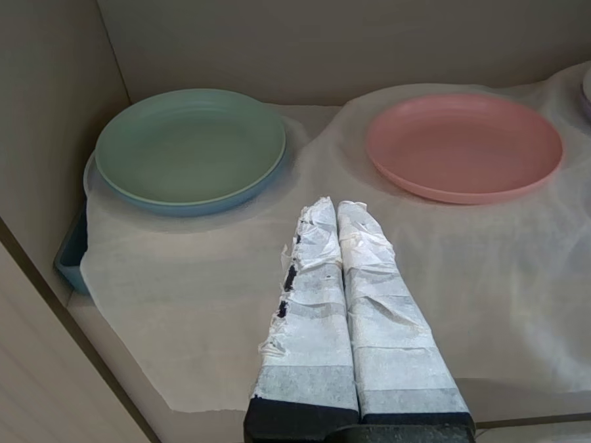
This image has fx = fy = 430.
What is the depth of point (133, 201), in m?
0.398
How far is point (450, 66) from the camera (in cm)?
61.3
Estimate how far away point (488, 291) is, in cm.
42.0
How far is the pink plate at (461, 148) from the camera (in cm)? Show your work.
Actual span ≈ 19.4 cm
Edge pixels: (366, 148), (561, 148)
Span in pixels = 561 - 366 = 195 px
Depth = focal length · actual span / span in pixels = 430 · 19.4 / 195 = 42.8 cm
